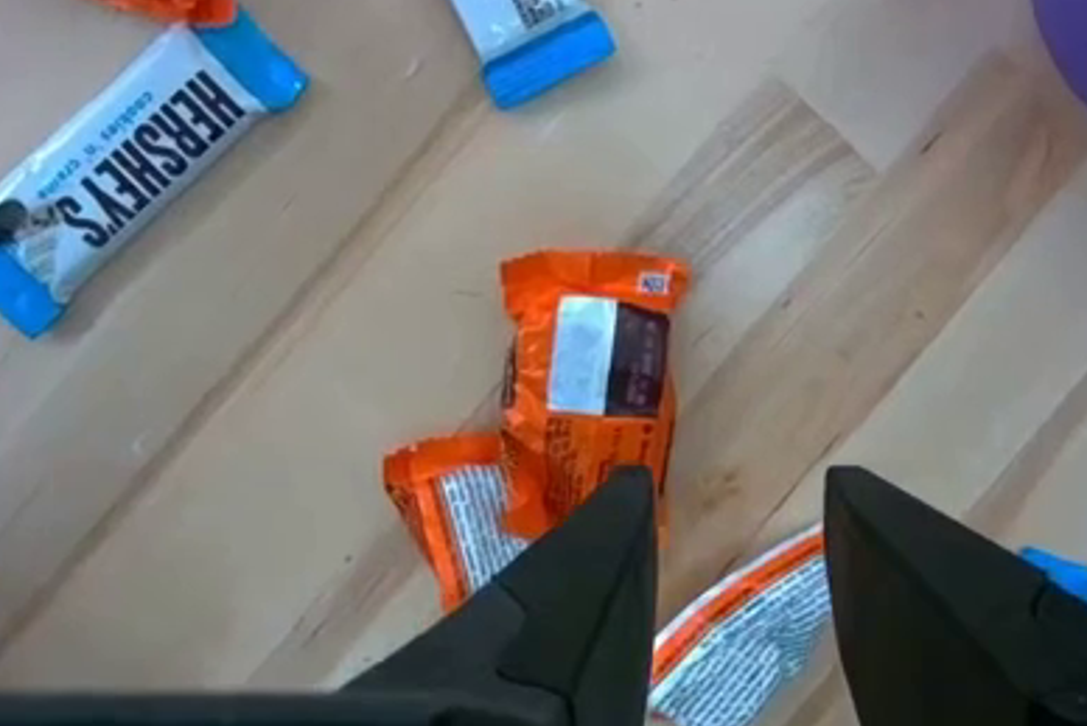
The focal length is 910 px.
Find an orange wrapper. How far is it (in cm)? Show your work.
Location: (586, 298)
Edges: (505, 395), (673, 395)
Size in pixels = 673 − 505 = 168 px
Actual size ≈ 4.3 cm
Distance from the camera = focal length × actual size / size in pixels = 910 × 4.3 / 168 = 23.3 cm
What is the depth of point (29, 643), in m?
0.241
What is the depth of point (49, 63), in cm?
22.3
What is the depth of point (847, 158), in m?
0.251
